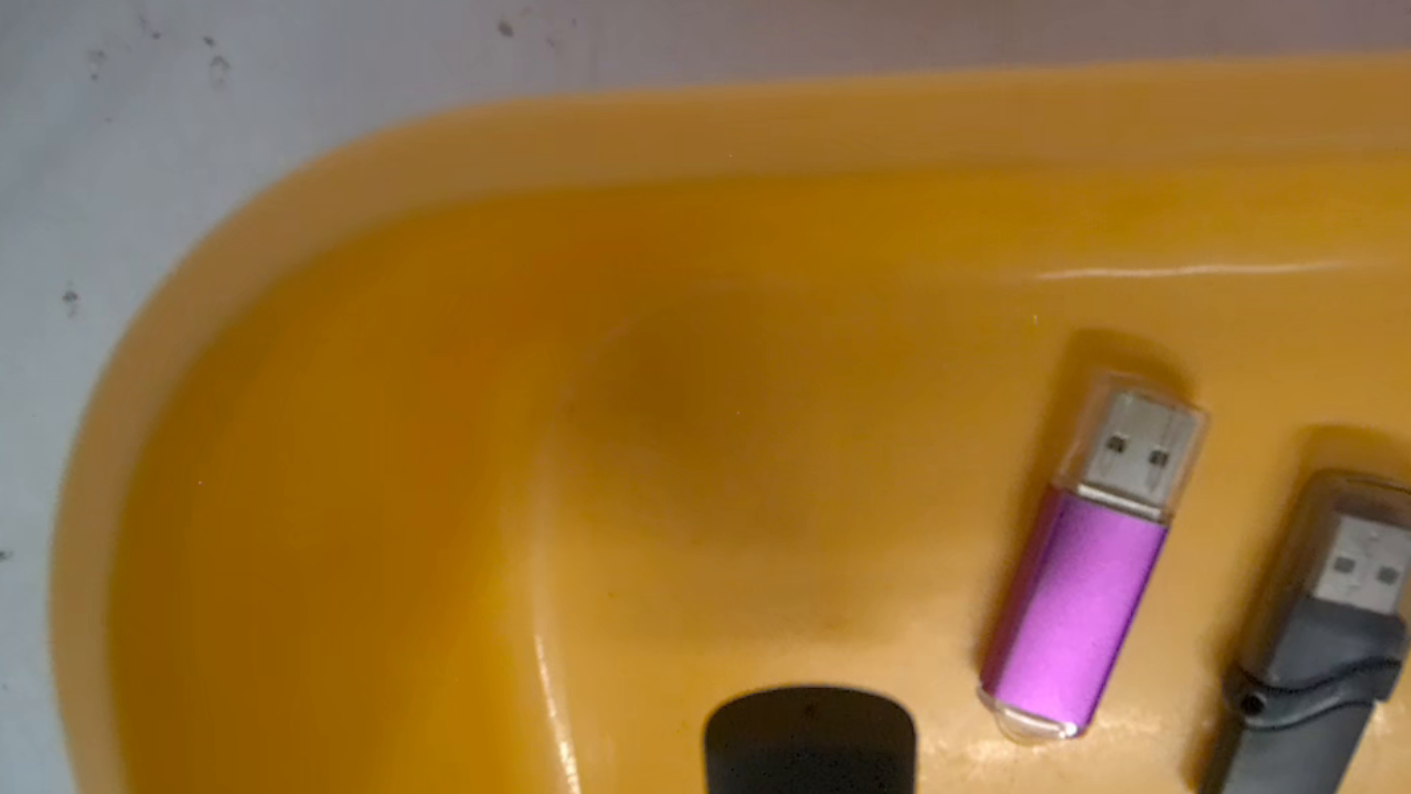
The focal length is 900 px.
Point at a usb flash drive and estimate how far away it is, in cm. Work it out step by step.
Pixel: (1105, 515)
Endpoints: (1030, 542), (1144, 587)
Apparent span = sqrt((1144 - 1030)^2 + (587 - 542)^2) = 123 px
Actual span: about 1.7 cm
Depth = focal length * actual span / apparent span = 900 * 1.7 / 123 = 12.4 cm
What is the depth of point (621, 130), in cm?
6.1
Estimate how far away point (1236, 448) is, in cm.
12.5
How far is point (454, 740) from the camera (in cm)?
12.7
